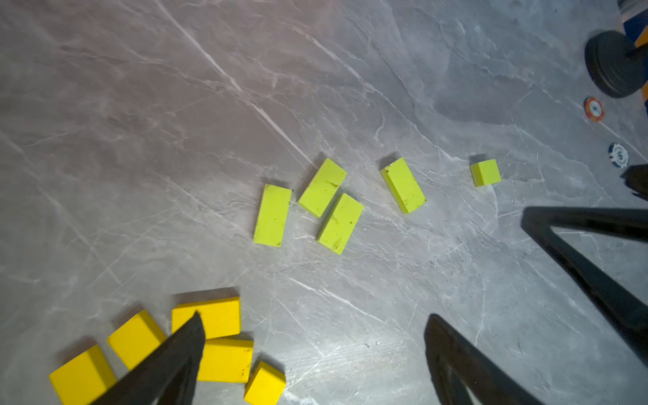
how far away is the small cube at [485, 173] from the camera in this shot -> About 30.3 cm.
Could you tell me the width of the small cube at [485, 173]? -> Around 3.4 cm, I'd say.
